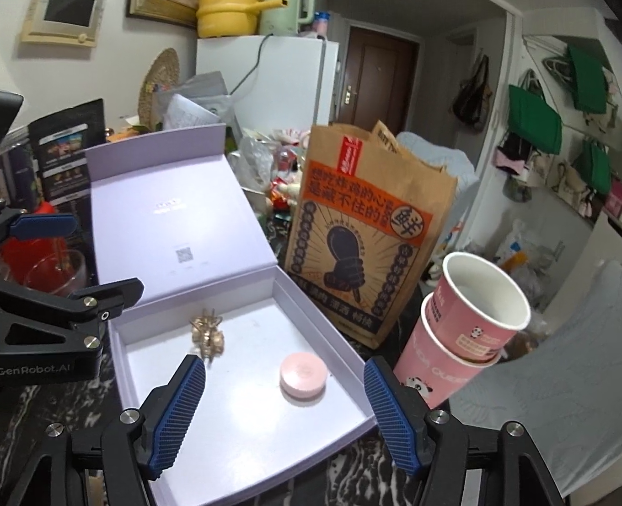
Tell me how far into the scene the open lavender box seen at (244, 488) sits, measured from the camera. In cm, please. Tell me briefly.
About 14.3cm from the camera.

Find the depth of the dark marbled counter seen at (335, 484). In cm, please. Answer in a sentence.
That's 19.7cm.

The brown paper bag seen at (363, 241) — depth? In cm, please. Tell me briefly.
About 29.6cm from the camera.

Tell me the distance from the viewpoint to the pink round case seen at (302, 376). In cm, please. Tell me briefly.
Close to 27.0cm.

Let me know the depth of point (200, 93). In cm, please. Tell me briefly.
Depth: 51.8cm.

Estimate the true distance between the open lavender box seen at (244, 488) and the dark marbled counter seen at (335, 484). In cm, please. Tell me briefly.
approx 10.2cm

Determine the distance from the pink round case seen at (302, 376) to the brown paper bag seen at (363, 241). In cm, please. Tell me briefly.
About 15.5cm, straight-line.

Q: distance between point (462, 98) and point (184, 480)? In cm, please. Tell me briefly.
About 242.8cm apart.

